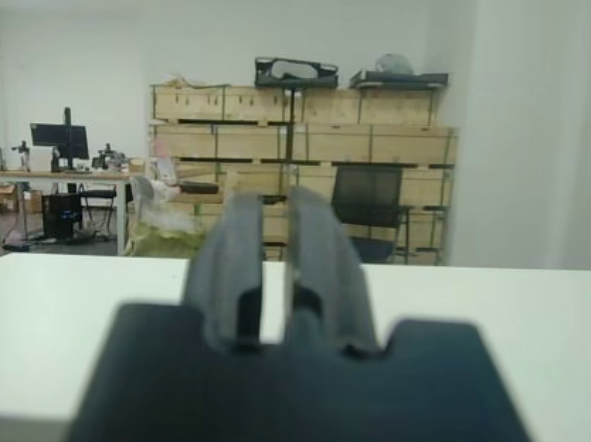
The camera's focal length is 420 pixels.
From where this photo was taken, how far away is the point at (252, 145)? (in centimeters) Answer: Somewhere near 311.7 cm.
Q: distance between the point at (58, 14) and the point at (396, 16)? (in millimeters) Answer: Looks like 3646 mm.
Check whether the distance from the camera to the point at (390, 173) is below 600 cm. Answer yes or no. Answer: yes
